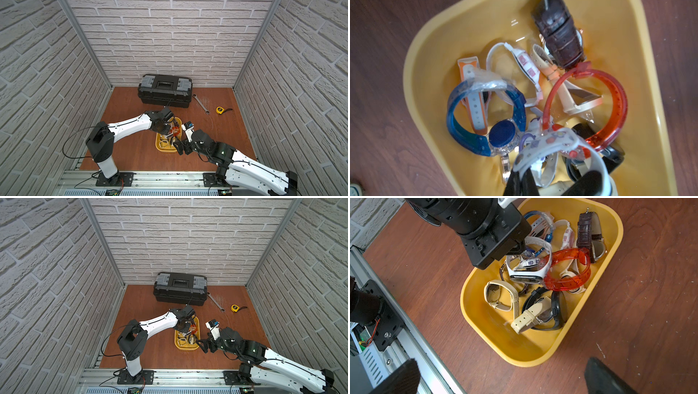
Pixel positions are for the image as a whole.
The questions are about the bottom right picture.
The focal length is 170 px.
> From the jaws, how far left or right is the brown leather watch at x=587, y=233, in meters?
right: 0.117 m
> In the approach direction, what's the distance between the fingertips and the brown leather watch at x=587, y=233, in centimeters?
approx. 18.0 cm
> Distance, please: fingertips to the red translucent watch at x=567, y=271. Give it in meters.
approx. 0.197 m
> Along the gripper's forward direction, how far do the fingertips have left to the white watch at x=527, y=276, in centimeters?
approx. 17.3 cm
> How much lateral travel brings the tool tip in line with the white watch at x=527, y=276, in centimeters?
right: 3.4 cm
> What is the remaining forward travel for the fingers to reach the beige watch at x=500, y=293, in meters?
approx. 0.206 m
